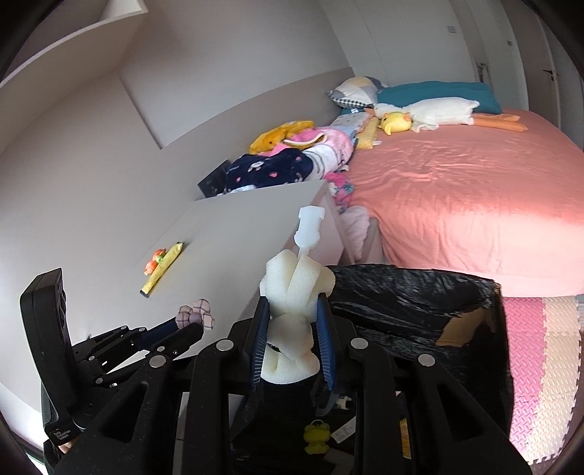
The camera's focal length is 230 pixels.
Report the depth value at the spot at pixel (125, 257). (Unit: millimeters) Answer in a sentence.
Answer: From the viewpoint of this photo, the spot at pixel (125, 257) is 517 mm away.
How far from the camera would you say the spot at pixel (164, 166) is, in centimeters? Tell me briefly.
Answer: The depth of the spot at pixel (164, 166) is 59 cm.
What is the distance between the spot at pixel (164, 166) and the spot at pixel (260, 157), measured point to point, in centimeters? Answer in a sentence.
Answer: The estimated distance from the spot at pixel (260, 157) to the spot at pixel (164, 166) is 32 cm.
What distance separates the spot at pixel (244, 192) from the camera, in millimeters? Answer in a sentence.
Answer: The camera sees the spot at pixel (244, 192) at a depth of 544 mm.
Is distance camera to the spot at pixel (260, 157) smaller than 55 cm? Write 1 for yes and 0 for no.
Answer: 0
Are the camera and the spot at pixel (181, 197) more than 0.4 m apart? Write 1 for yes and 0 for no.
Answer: 1
